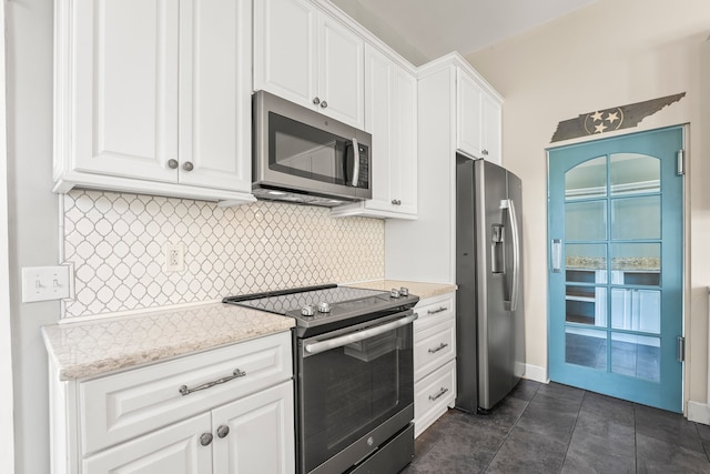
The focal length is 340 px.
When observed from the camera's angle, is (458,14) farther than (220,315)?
Yes

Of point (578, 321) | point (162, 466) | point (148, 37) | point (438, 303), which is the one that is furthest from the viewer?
point (578, 321)

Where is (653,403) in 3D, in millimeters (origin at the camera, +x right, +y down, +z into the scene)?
(2149, 1196, 2453)

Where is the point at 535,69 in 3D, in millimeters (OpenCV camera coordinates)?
(1591, -1479, 3014)

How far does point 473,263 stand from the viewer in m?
2.38

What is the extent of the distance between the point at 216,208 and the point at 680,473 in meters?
2.72

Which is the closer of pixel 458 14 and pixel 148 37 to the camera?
pixel 148 37

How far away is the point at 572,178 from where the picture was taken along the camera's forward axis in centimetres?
283

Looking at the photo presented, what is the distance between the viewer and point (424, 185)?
103 inches

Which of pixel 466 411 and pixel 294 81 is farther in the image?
pixel 466 411

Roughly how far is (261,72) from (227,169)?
1.64 ft

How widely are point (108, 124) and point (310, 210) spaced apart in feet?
3.95

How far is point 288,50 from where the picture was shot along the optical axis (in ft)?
5.57

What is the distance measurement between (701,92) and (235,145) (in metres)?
2.99

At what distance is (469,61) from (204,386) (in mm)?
3659

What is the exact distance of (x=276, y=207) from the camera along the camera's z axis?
2.00 meters

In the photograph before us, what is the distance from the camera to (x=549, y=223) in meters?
2.93

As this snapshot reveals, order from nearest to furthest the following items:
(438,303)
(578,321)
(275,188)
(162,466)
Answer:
(162,466) < (275,188) < (438,303) < (578,321)

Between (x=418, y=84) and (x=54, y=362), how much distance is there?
2658mm

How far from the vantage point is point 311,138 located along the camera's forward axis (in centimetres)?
174

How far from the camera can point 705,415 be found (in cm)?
223

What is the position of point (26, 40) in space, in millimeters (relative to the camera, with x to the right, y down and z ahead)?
(-1171, -699, 1215)

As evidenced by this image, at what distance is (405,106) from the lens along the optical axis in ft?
8.30
